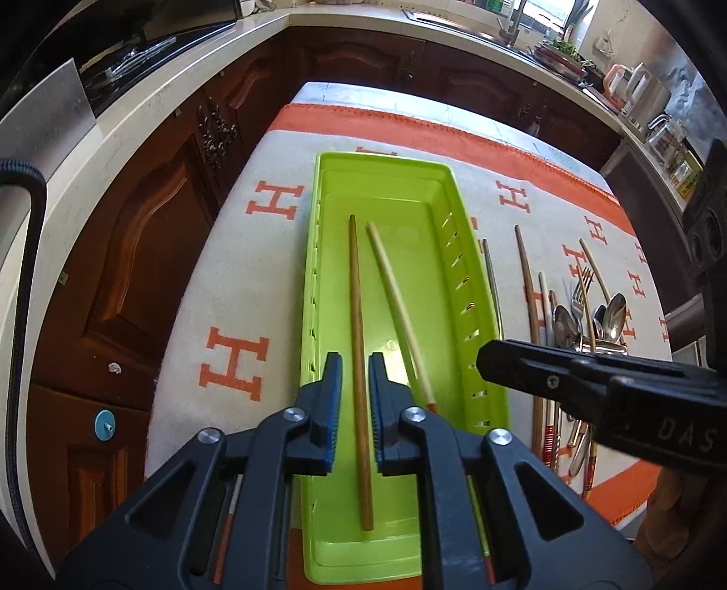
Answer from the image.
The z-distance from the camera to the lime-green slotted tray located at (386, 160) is 22 cm.
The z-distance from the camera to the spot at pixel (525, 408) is 18 cm.
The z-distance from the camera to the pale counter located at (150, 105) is 18 cm.
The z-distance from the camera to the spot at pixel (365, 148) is 30 cm.
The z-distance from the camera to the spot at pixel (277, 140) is 29 cm.
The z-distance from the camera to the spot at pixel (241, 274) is 21 cm.
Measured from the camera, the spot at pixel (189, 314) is 18 cm away.
